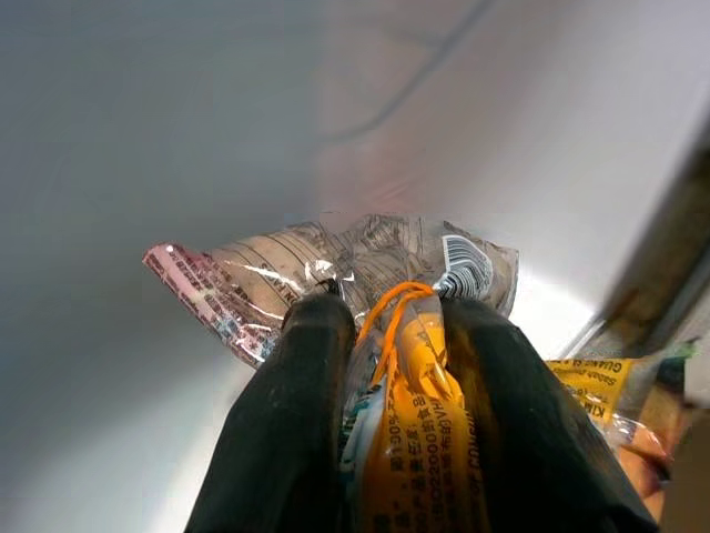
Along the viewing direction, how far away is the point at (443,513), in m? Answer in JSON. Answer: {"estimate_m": 0.06}
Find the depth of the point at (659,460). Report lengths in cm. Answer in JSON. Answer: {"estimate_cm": 8}
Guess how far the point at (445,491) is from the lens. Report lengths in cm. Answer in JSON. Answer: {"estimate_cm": 7}
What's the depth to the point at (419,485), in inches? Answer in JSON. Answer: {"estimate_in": 3}
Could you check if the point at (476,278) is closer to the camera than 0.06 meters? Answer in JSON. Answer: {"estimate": false}
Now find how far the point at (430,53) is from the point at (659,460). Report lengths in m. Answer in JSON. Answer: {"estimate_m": 0.26}
